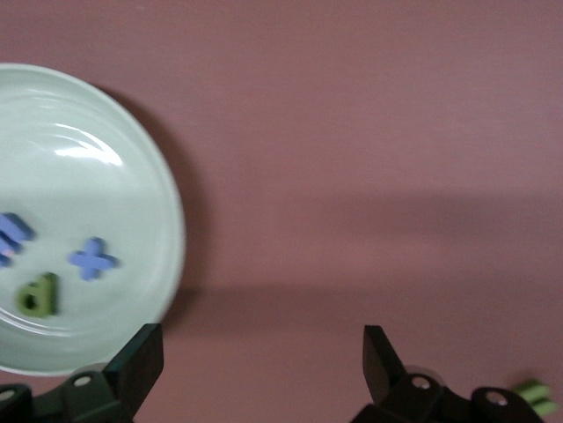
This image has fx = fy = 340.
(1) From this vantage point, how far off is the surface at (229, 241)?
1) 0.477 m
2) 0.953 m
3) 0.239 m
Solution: 3)
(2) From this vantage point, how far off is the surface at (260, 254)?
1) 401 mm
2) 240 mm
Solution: 2)
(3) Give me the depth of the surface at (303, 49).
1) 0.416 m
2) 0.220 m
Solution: 2)
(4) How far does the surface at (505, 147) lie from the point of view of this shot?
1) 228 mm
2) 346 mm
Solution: 1)
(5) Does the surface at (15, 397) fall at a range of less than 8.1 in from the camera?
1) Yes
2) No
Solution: 1)
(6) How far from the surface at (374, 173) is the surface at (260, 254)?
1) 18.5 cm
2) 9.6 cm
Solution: 2)
